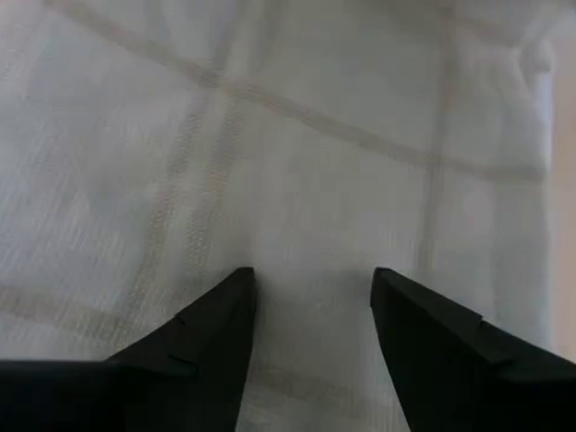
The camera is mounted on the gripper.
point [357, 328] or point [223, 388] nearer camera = point [223, 388]
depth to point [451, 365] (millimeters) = 66
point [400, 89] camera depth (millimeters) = 144
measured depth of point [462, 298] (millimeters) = 124
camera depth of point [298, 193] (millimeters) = 121
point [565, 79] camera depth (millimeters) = 173
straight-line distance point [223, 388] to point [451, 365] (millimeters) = 40
